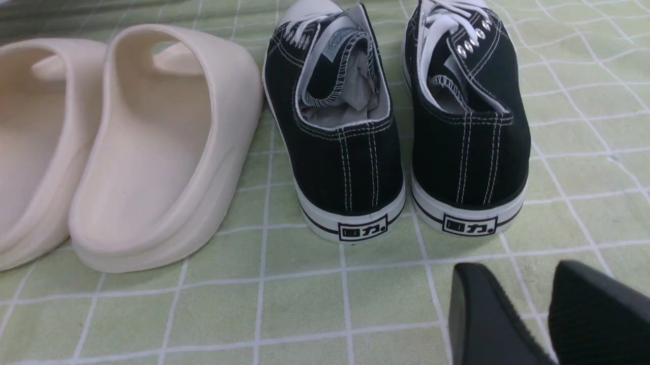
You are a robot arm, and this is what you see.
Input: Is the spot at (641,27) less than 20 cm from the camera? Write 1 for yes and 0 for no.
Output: 0
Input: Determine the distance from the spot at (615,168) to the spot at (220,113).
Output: roughly 23.8 cm
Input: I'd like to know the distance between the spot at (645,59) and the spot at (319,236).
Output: roughly 25.7 cm
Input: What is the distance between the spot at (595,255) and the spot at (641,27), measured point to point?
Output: roughly 21.0 cm
